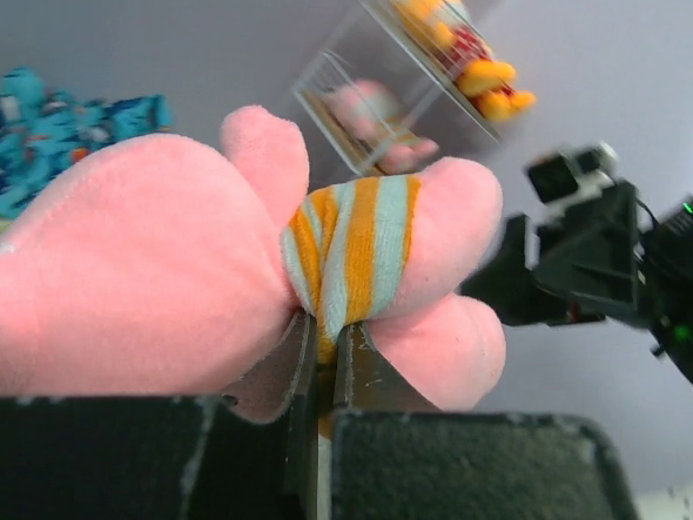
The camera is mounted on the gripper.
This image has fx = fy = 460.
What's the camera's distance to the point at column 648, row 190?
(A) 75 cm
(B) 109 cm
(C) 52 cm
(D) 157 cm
A
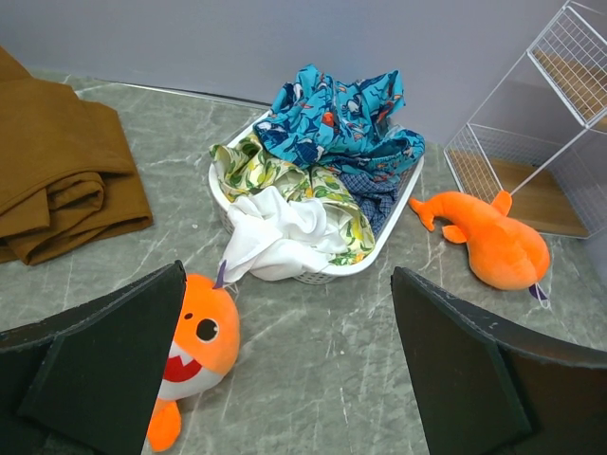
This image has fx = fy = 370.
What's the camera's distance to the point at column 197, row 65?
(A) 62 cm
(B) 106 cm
A
